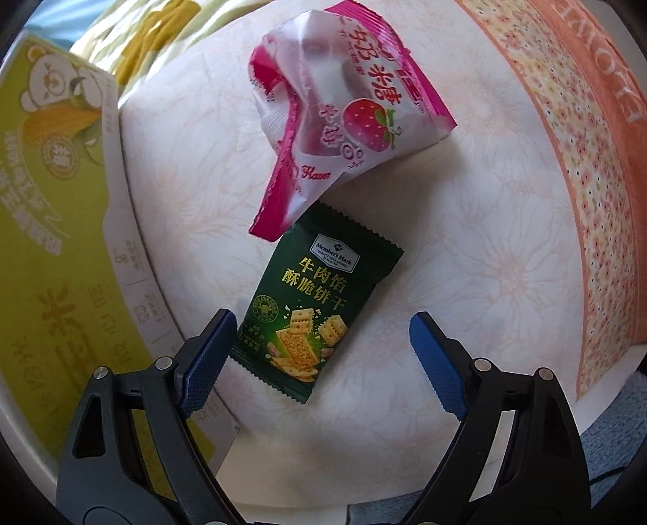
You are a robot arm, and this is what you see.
Determine the 3D coordinates of the dark green cracker packet in the camera frame, defined as x right, y down, z forward, and express them in mm. Answer: (-4, 29, 120)
